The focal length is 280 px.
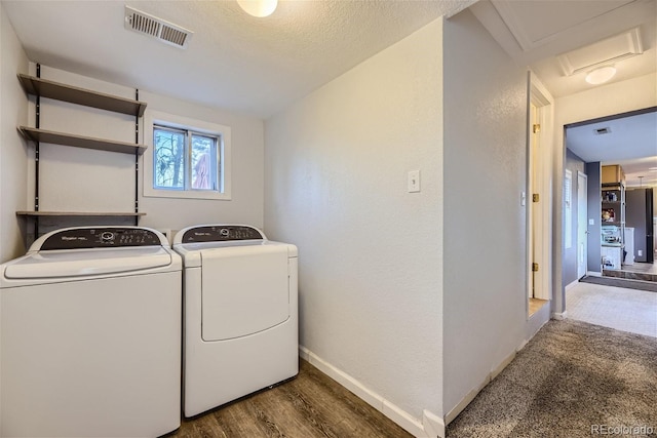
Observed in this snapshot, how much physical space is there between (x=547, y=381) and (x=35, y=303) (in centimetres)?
289

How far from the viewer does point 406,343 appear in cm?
155

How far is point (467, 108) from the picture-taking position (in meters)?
1.59

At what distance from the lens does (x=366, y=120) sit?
69.6 inches

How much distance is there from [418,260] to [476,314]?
0.58 meters

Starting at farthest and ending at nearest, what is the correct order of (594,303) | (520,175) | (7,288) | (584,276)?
(584,276), (594,303), (520,175), (7,288)

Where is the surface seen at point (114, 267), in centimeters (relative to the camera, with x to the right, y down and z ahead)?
(-104, 23, 134)

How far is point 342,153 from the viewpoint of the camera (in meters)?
1.95

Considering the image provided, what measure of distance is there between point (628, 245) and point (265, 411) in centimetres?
943

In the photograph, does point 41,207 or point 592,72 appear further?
point 592,72

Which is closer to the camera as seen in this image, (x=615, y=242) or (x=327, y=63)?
(x=327, y=63)

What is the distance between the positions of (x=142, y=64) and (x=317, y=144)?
4.20ft

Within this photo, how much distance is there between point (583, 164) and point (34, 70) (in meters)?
7.67

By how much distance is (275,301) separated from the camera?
75.3 inches

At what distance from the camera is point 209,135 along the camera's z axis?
2.70 meters

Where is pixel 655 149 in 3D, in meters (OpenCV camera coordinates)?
(5.24, -1.12, 4.43)

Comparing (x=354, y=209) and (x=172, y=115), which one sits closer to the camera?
(x=354, y=209)

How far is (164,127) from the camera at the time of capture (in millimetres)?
2443

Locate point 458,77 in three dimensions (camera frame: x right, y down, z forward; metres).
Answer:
(0.71, -0.77, 1.51)

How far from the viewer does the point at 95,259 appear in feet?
4.55

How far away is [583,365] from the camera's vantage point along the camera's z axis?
2.02m

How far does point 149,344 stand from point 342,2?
1952mm

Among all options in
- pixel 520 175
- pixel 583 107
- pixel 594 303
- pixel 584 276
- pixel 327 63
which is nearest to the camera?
pixel 327 63
